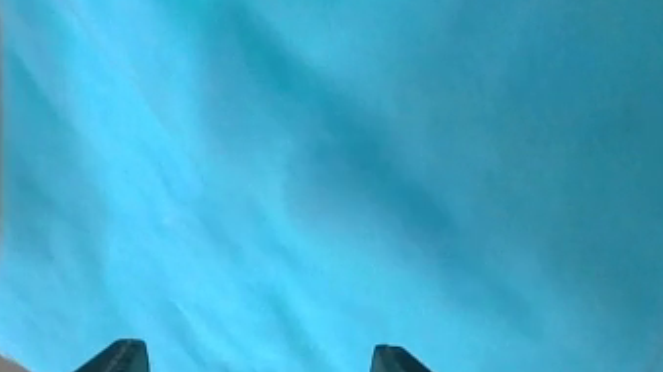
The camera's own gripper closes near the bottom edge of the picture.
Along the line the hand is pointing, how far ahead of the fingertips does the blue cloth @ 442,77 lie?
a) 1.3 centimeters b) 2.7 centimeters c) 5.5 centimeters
c) 5.5 centimeters
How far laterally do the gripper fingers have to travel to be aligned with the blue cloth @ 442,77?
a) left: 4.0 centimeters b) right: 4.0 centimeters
b) right: 4.0 centimeters
